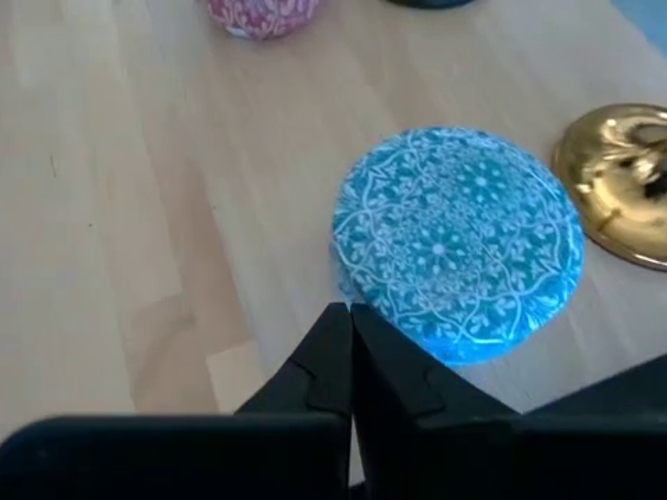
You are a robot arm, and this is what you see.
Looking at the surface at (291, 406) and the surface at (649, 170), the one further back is the surface at (649, 170).
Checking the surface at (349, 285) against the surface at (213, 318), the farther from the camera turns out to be the surface at (213, 318).
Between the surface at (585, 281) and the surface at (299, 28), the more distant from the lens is the surface at (299, 28).
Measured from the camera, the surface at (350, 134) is 0.18 metres away.
